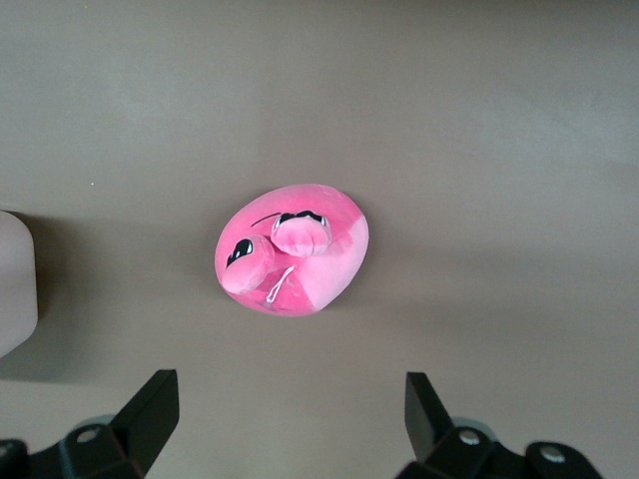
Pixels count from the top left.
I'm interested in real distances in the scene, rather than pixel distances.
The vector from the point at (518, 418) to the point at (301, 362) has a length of 34.6 centimeters.
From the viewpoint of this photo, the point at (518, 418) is 58.8 centimeters away.
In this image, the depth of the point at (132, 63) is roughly 49.4 centimeters.
